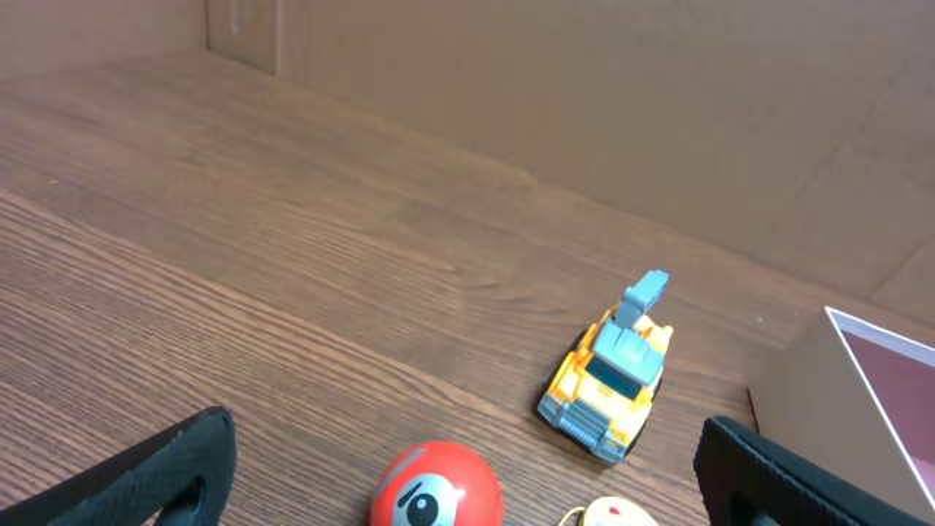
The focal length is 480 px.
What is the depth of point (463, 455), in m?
0.21
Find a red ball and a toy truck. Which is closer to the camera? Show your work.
Red ball: pixel (440, 487), depth ≈ 19.2 cm
Toy truck: pixel (595, 403), depth ≈ 27.0 cm
Comparison: 19.2 < 27.0
Closer to the camera: red ball
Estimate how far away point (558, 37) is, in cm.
51.8
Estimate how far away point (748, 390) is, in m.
0.38
